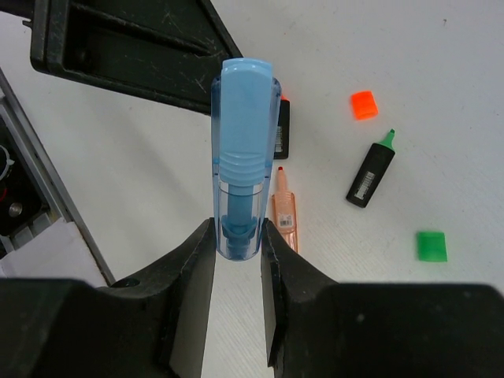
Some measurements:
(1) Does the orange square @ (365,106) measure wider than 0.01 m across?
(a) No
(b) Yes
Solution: b
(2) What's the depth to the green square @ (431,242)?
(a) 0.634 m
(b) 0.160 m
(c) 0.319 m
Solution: c
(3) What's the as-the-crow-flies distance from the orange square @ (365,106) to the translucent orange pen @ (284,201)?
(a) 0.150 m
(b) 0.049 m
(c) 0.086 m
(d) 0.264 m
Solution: a
